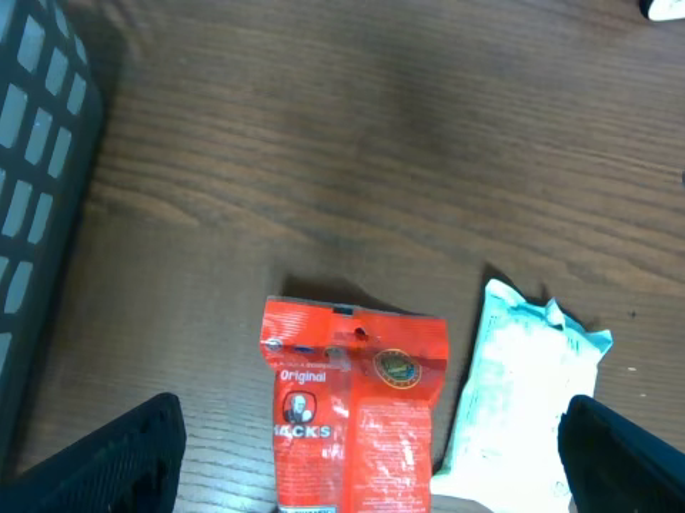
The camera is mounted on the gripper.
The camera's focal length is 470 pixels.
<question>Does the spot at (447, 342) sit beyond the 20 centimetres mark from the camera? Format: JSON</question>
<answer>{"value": true}</answer>
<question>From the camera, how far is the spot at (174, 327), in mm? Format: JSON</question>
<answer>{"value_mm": 289}</answer>
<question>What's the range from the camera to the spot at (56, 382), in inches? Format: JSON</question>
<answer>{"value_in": 11.1}</answer>
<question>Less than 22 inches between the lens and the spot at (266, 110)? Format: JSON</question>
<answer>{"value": true}</answer>
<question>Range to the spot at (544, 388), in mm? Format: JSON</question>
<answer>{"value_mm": 269}</answer>
